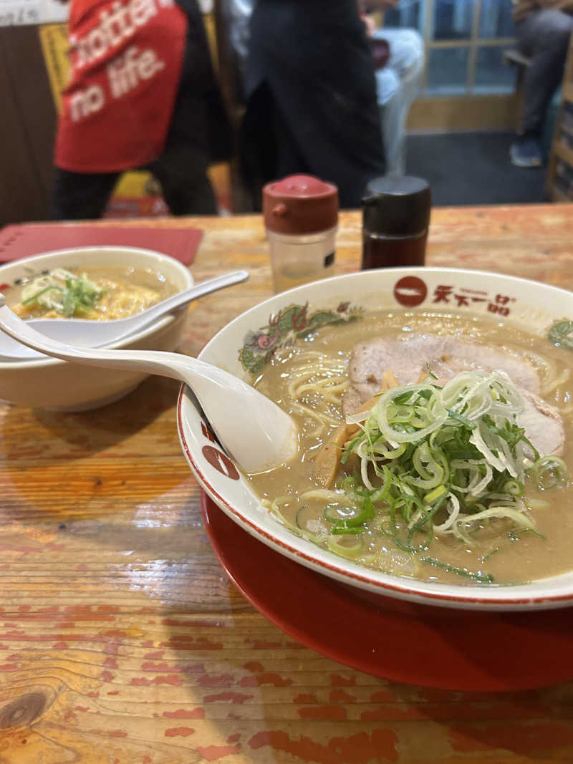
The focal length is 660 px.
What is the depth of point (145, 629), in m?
0.357
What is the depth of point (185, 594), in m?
0.370
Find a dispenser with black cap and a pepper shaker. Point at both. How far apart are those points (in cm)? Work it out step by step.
Dispenser with black cap: pixel (395, 221), depth ≈ 51.7 cm
Pepper shaker: pixel (301, 228), depth ≈ 53.0 cm
Gap across the image ≈ 7.3 cm
Depth gap = 53.0 - 51.7 = 1.3 cm
Straight-line distance = √(gap across the image² + depth gap²) = √(7.3² + 1.3²) = 7.4 cm
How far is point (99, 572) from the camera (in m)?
0.384
